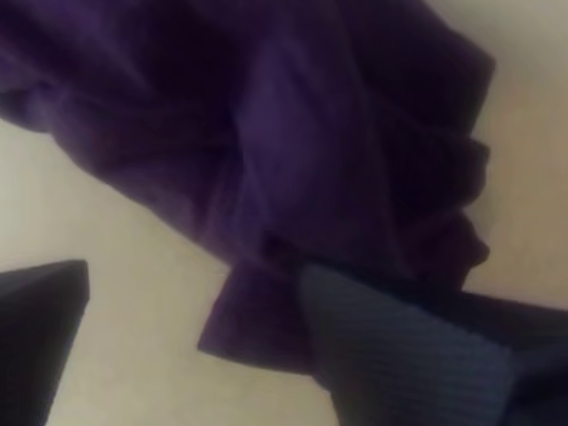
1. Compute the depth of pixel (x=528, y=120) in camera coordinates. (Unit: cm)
Approximately 19.5 cm.
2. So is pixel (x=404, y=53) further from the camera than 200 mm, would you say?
No.
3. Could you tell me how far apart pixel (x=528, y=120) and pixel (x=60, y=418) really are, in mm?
About 232 mm apart.
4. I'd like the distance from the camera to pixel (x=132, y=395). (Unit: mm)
Roughly 177 mm from the viewpoint.
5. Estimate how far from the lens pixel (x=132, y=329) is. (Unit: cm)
About 17.7 cm from the camera.
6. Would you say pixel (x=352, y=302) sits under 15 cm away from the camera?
Yes.
